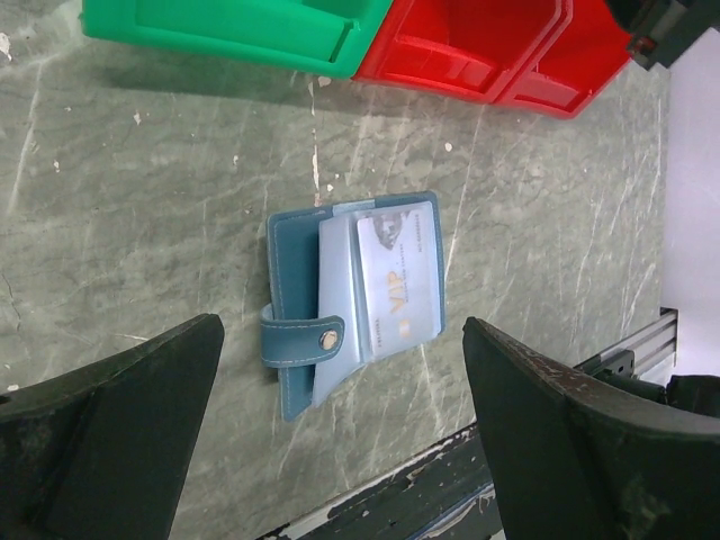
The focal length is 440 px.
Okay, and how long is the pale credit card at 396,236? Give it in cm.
Around 9.3 centimeters, longest side.
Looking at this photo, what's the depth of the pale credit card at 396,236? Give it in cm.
Around 27.8 centimeters.
